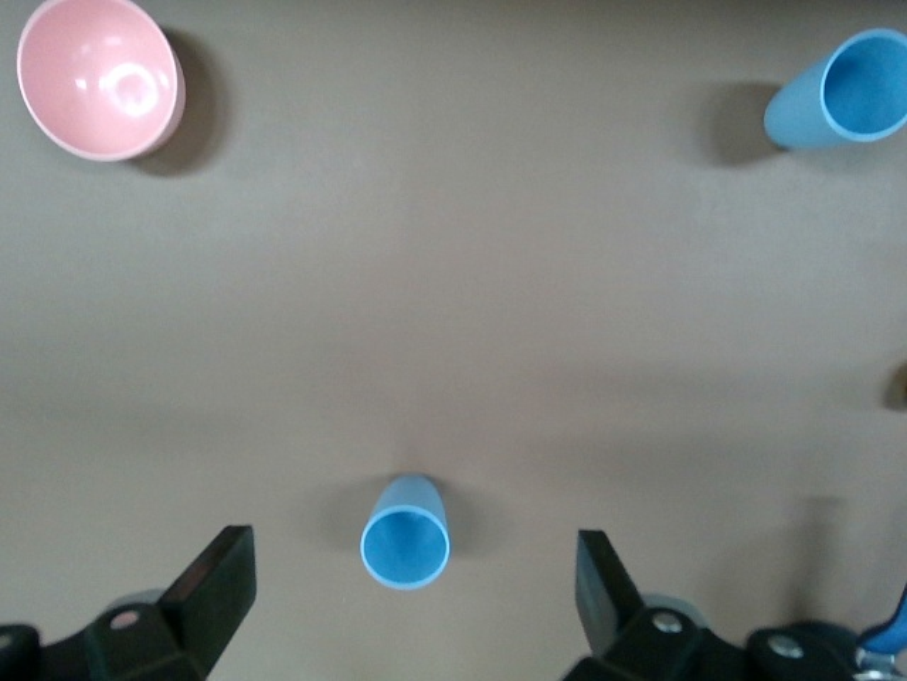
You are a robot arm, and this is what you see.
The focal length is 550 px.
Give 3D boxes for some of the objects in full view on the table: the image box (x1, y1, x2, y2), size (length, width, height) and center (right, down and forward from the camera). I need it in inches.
blue plastic cup: [360, 475, 451, 590], [3.2, 3.0, 3.9], [-1.7, 7.1, 21.3] in

